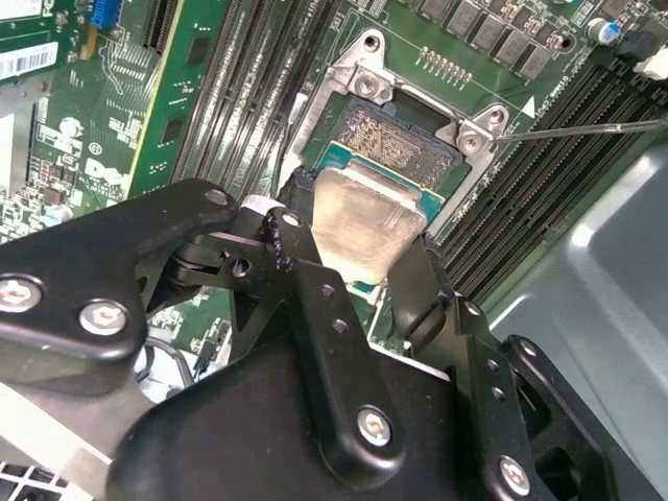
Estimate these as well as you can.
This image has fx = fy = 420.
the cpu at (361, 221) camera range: 14.6 cm
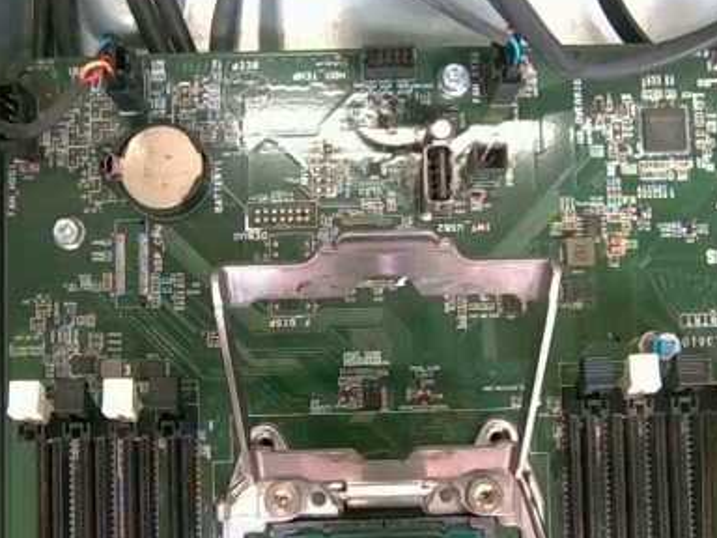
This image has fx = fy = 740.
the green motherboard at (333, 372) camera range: 17.6 cm
